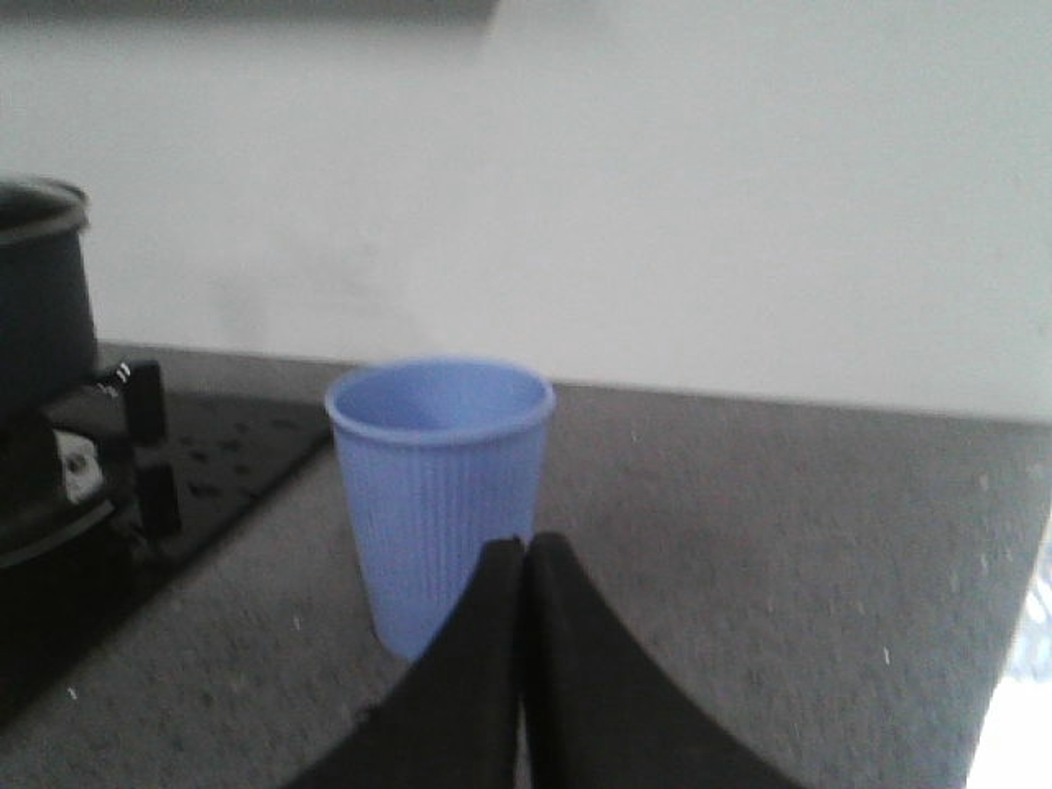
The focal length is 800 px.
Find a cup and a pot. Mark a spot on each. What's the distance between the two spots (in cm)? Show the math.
Cup: at (415, 461), depth ≈ 25.0 cm
Pot: at (50, 349), depth ≈ 37.3 cm
Offset in the image plane ≈ 18.9 cm
Depth offset = 37.3 - 25.0 = 12.3 cm
Straight-line distance = √(offset in the image plane² + depth offset²) = √(18.9² + 12.3²) = 22.5 cm
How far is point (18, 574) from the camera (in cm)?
35.5
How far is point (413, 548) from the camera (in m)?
0.27
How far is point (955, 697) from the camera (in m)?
0.30
